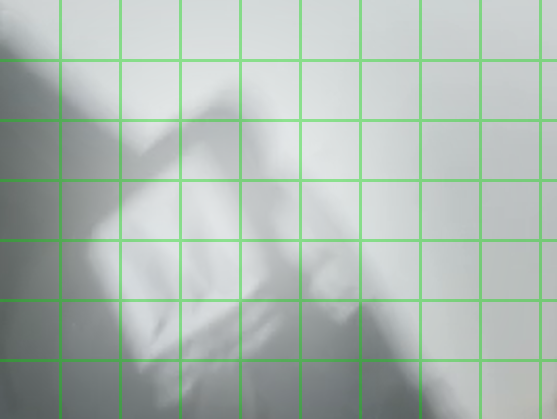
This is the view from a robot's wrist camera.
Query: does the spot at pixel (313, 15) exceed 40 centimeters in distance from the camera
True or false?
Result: true
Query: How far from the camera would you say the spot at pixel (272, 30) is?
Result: roughly 58.7 centimeters
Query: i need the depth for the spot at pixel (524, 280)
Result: roughly 53.0 centimeters
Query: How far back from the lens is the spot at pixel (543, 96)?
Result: roughly 57.8 centimeters
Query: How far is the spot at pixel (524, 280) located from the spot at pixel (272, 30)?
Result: roughly 16.3 centimeters
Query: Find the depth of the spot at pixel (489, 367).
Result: roughly 50.8 centimeters
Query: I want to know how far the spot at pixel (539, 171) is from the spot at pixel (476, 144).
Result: roughly 2.9 centimeters
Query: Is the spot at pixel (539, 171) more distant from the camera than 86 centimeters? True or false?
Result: false
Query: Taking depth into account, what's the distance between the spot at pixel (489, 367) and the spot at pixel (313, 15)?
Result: roughly 18.8 centimeters
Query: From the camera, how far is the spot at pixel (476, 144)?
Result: roughly 56.2 centimeters
